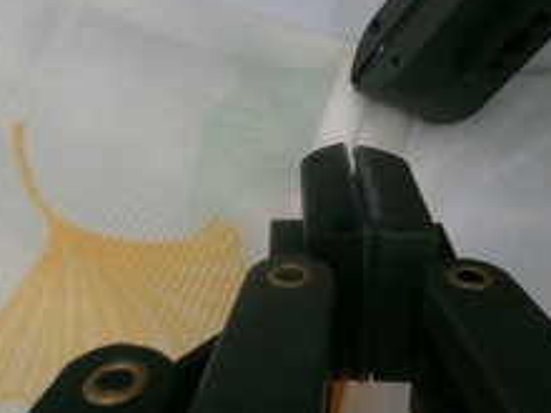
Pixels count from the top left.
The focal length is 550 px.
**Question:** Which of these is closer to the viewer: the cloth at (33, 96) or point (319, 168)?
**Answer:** point (319, 168)

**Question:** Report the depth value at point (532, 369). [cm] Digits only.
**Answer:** 5.0

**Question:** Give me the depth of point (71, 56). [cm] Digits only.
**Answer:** 12.7

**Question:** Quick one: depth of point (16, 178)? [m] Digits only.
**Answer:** 0.117

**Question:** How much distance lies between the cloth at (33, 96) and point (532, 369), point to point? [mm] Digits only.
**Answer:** 114

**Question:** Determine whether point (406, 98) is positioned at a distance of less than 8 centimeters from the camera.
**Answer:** No.

